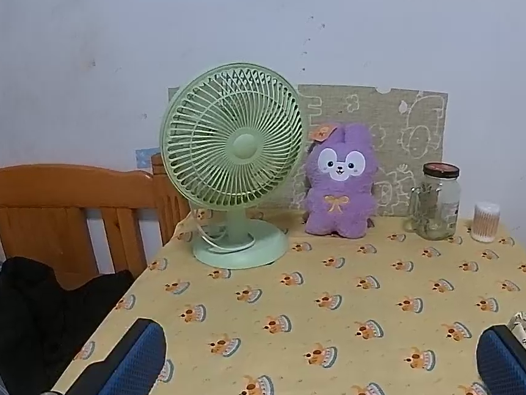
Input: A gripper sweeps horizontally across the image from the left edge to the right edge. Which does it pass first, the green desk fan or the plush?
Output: the green desk fan
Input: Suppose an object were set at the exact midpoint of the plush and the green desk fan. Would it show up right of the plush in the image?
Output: no
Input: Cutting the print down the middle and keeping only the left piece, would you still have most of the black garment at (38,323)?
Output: yes
